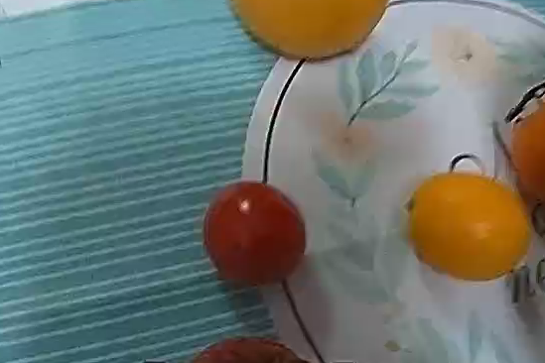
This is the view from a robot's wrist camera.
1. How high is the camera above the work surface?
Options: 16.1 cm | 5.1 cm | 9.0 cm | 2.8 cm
16.1 cm
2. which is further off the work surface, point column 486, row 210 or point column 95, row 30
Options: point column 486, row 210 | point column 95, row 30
point column 486, row 210
